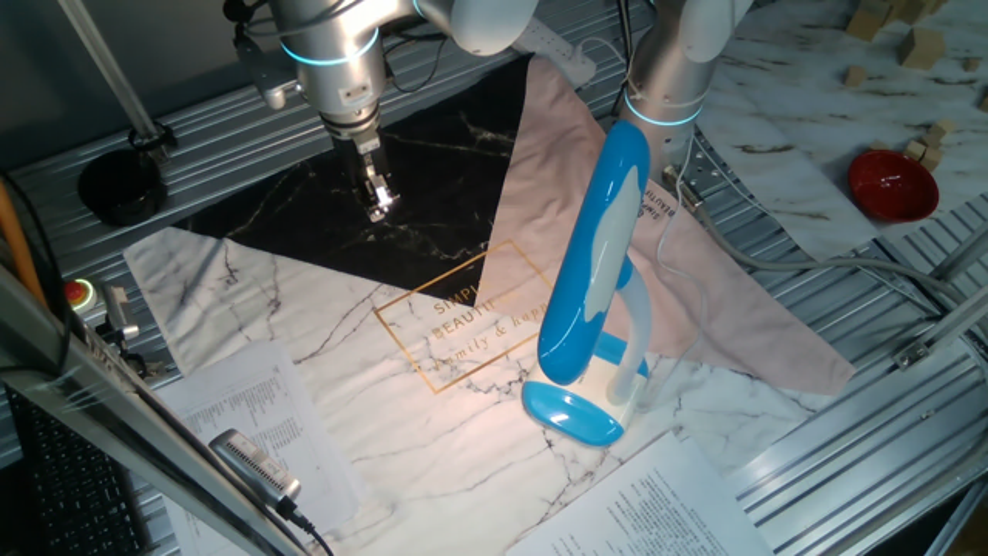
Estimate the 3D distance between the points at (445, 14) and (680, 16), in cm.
40.8
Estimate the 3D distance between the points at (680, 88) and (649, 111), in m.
0.068
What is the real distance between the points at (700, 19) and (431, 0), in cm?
41.8
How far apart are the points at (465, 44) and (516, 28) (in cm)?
5.3
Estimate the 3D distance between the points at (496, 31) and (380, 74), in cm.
16.4
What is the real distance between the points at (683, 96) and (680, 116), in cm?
4.5
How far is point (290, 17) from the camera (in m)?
0.665
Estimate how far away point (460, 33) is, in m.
0.656
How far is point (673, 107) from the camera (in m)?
1.075
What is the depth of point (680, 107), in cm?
107.6
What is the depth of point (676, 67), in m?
1.008
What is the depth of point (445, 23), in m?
0.665
